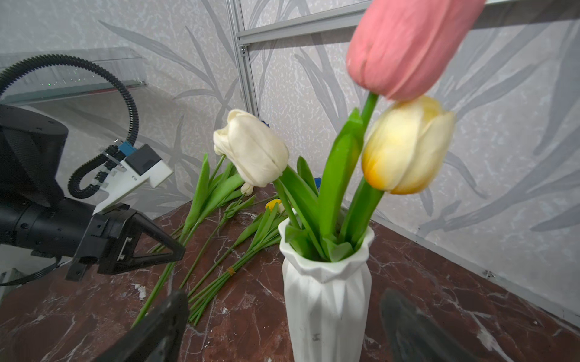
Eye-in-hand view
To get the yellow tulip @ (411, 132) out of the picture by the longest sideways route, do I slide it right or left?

left

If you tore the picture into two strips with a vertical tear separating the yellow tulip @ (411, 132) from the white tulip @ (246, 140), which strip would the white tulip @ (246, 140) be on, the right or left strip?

left

